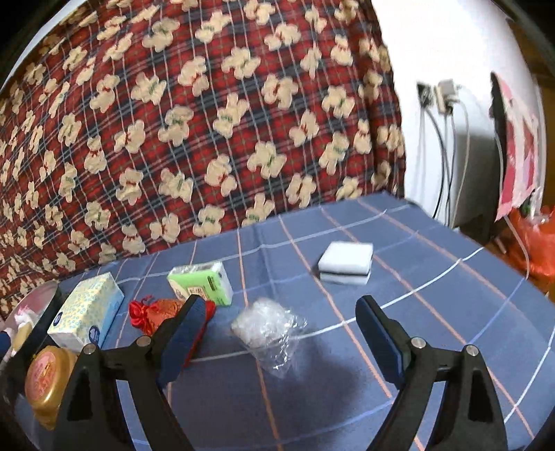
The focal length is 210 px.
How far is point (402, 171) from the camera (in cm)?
44.3
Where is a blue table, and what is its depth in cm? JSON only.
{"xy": [433, 312], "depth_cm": 16.6}
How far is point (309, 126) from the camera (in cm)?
38.1
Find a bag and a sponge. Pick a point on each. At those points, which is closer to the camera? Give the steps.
Bag: pixel (265, 328), depth ≈ 18.1 cm
Sponge: pixel (345, 262), depth ≈ 23.2 cm
Depths: 18.1 < 23.2
Answer: bag
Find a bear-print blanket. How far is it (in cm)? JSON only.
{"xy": [208, 104], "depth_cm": 32.1}
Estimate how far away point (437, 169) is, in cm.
49.7
